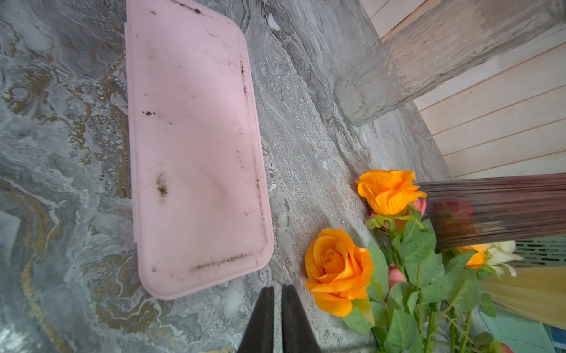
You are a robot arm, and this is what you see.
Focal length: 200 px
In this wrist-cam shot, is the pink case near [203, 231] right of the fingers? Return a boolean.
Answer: False
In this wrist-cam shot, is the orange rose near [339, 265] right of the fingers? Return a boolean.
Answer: True
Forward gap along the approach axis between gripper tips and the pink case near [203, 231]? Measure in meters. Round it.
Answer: Looks like 0.04m.
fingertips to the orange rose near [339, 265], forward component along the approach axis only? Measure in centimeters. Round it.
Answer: 6cm along the approach axis.
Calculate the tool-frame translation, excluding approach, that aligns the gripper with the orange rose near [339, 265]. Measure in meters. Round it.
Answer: It's 0.05m to the right and 0.05m down.
